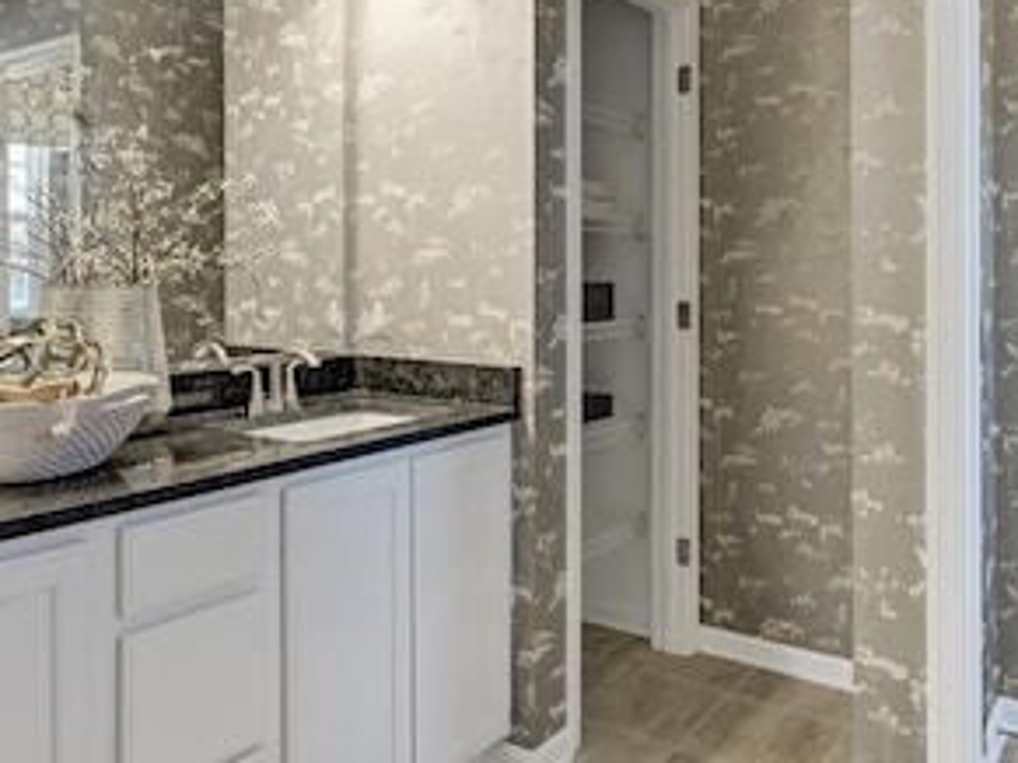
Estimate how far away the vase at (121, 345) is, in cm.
182.9
